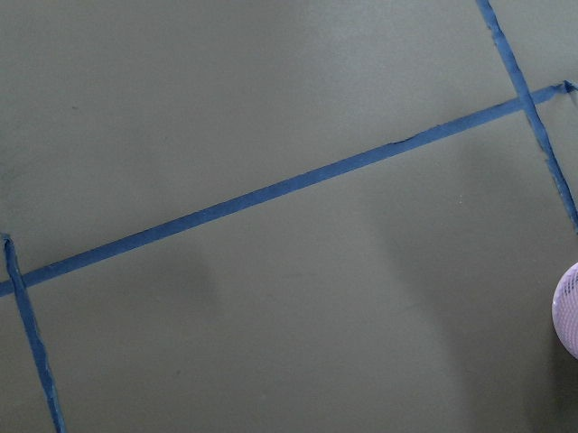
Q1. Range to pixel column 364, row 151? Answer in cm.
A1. 31.5 cm

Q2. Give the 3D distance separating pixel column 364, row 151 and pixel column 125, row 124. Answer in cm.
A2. 18.0 cm

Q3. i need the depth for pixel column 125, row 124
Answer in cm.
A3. 31.4 cm

